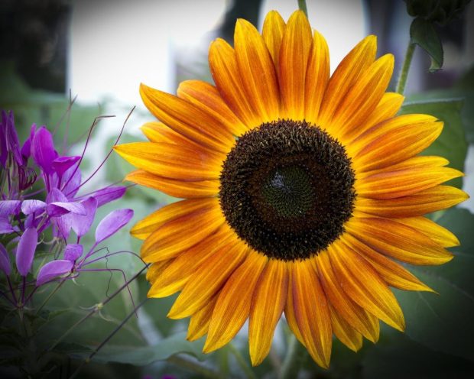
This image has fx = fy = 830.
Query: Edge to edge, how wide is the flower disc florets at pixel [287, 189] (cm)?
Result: around 5.7 cm
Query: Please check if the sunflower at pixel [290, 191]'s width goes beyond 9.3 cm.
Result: yes
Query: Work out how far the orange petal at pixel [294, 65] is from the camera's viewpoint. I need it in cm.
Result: around 34.1 cm
